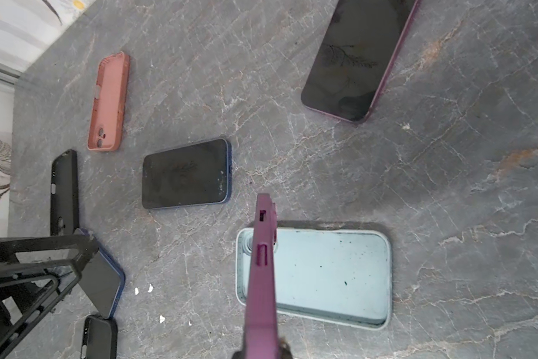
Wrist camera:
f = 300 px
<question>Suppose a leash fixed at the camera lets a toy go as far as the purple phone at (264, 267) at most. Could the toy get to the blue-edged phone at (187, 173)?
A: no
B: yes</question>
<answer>A</answer>
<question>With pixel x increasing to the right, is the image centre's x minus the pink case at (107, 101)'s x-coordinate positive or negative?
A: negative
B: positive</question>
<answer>B</answer>
